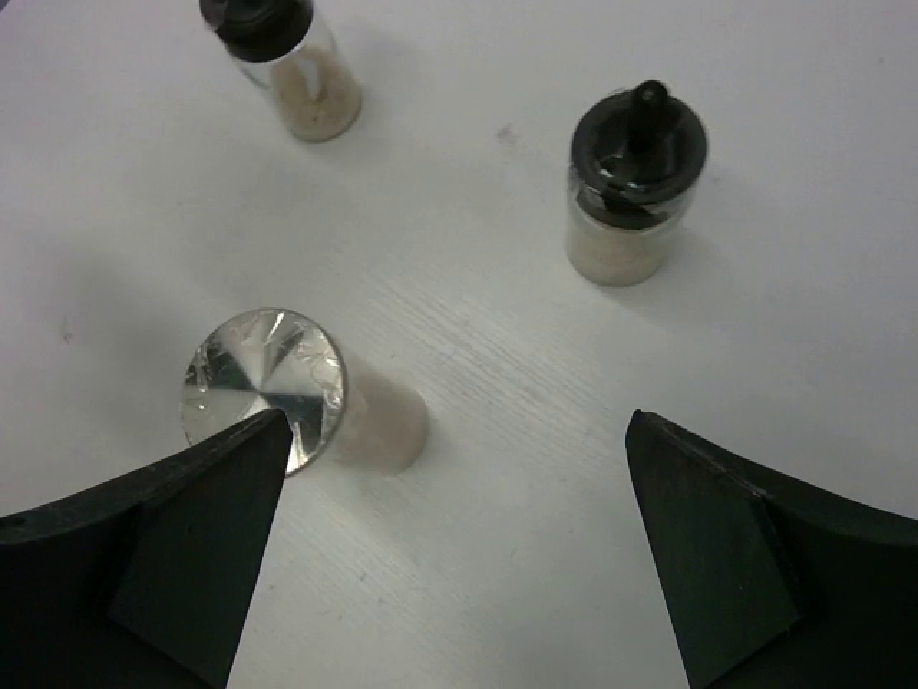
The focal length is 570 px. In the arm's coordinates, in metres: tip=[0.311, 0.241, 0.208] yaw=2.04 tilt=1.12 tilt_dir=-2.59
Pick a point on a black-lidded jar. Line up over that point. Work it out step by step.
Black-lidded jar: pixel (639, 147)
Where the gripper would land: (517, 461)
Error right in the picture ≈ 0.068 m
Error up in the picture ≈ 0.132 m
Picture right, in the arm's axes = (cos(yaw), sin(yaw)) = (cos(2.04), sin(2.04)) = (-0.452, 0.892)
Picture up, in the arm's axes = (-sin(yaw), cos(yaw)) = (-0.892, -0.452)
Move = error right * picture right + error up * picture up = 0.068 * (-0.452, 0.892) + 0.132 * (-0.892, -0.452) = (-0.148, 0.001) m
Target = tip + move = (0.311, 0.241) + (-0.148, 0.001) = (0.163, 0.242) m
Length of the move = sqrt((-0.148)^2 + 0.001^2) = 0.148 m
Lined up before the move (within 0.02 m)? 0.148 >= 0.02, so no
